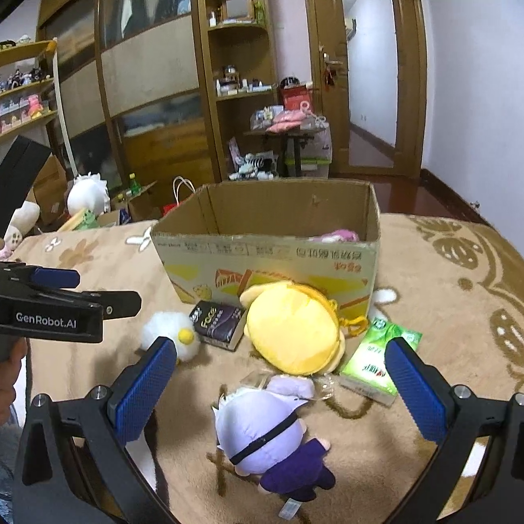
<question>For grasp planning: is the width of the yellow plush pouch less than 11 centimetres?</question>
<answer>yes</answer>
<question>What vertical direction in the picture is the box near column 233, row 237 from the yellow plush pouch, up or down?</question>
<answer>up</answer>
